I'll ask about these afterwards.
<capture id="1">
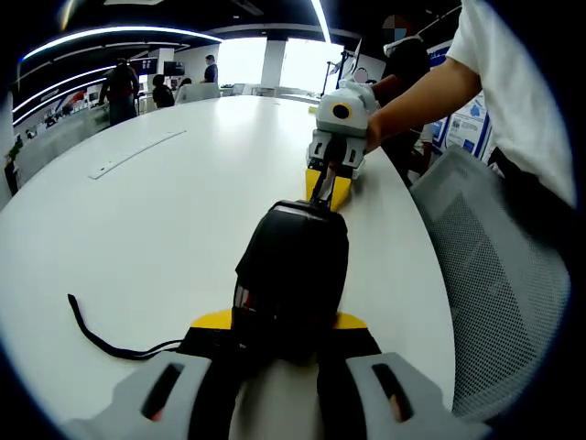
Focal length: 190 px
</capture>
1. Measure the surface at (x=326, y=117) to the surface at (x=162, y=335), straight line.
308 mm.
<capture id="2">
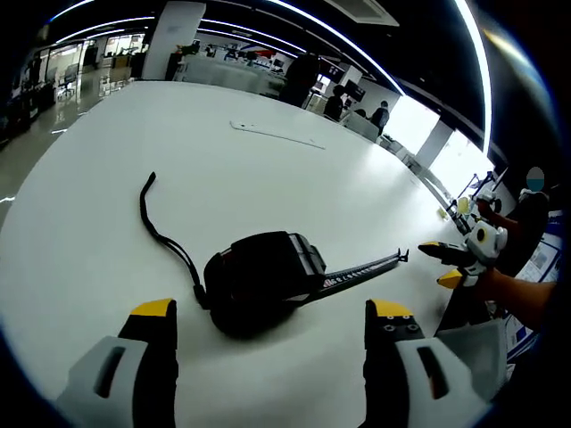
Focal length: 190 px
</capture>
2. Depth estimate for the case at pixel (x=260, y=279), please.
99 mm.
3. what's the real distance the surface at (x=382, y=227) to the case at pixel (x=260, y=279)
348 mm.
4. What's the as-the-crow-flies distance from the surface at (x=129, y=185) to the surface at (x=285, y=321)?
244 mm.
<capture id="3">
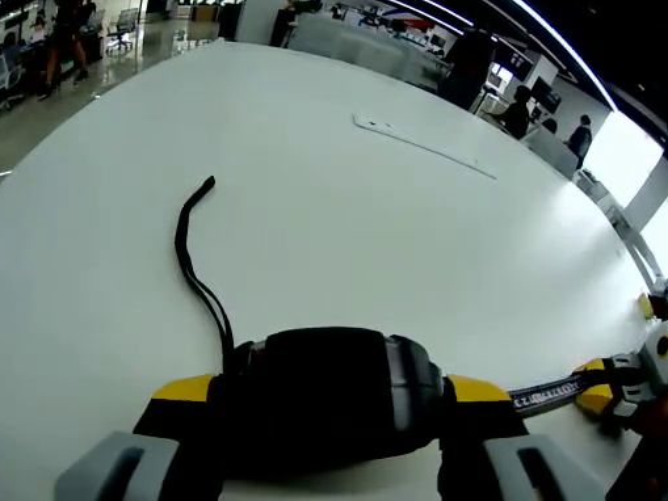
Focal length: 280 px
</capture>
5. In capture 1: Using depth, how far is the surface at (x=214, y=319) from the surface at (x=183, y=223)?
126 mm.
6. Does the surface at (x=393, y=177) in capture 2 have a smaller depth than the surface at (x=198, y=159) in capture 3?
No.
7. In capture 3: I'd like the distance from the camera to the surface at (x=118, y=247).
156 mm.
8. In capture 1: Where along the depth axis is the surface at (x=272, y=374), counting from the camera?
96 mm.
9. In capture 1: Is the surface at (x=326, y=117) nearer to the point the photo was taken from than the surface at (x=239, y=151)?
Yes.
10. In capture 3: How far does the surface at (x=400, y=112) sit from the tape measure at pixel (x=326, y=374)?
587 mm.
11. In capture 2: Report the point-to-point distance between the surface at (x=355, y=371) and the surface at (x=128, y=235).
274 mm.
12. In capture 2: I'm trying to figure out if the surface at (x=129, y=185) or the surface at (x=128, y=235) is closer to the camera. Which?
The surface at (x=128, y=235).
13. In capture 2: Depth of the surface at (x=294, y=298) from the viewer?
112 mm.
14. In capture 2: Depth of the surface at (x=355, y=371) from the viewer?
135 mm.
